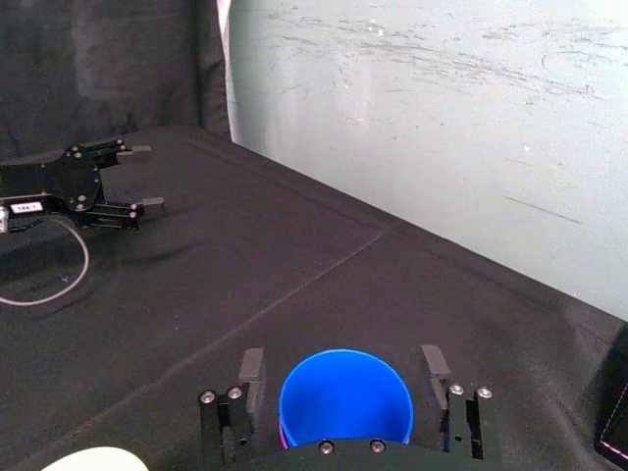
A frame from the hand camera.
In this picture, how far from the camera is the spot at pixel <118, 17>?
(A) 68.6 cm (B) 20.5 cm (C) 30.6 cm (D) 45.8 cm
(A) 68.6 cm
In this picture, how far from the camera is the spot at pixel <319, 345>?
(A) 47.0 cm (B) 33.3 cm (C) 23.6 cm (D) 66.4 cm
(B) 33.3 cm
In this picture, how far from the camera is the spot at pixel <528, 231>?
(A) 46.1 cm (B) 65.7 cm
(B) 65.7 cm
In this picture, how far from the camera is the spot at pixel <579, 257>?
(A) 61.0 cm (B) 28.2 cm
(A) 61.0 cm
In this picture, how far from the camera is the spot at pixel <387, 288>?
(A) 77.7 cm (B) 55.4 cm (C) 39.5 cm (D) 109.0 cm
(C) 39.5 cm
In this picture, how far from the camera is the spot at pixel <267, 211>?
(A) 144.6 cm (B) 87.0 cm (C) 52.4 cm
(C) 52.4 cm
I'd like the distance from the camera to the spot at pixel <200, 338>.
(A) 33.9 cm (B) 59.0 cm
(A) 33.9 cm
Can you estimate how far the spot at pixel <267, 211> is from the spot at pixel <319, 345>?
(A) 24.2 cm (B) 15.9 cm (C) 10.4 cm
(A) 24.2 cm
